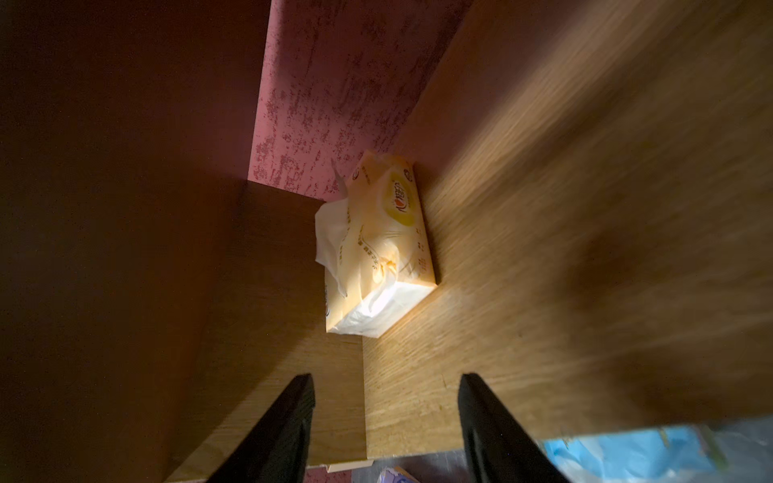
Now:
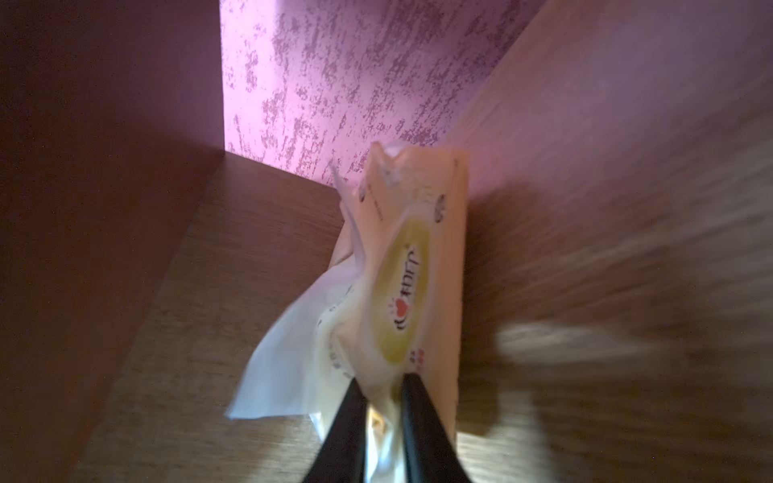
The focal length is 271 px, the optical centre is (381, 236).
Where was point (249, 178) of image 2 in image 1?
[264, 196]
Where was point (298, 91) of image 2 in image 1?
[284, 136]
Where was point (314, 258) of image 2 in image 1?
[310, 241]
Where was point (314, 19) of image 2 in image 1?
[296, 91]
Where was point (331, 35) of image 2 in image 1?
[308, 100]
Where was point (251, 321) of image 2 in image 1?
[278, 275]
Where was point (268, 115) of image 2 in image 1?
[260, 154]
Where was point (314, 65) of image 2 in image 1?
[296, 118]
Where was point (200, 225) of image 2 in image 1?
[240, 224]
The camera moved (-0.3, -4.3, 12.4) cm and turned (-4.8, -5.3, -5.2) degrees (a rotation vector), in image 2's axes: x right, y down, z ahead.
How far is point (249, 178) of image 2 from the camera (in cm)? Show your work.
Match in image 1: (264, 196)
Lens distortion: small
Without the rotation = (264, 196) rotated by (4.8, 5.3, 5.2) degrees = (296, 165)
Shift in x = 296 - 249 = 47 px
Pixels from centre = 296 - 381 = -85 px
Depth = (focal length · move right - pixels from centre · move ahead) / shift = (271 · (-0.3) - (-85) · 12.4) / 47 = (-81.3 - (-1054)) / 47 = 972.7 / 47 = 20.7 cm
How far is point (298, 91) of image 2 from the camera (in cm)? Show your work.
Match in image 1: (284, 136)
Lens distortion: small, but non-square pixels can throw off triangulation
Depth ≈ 34.1 cm
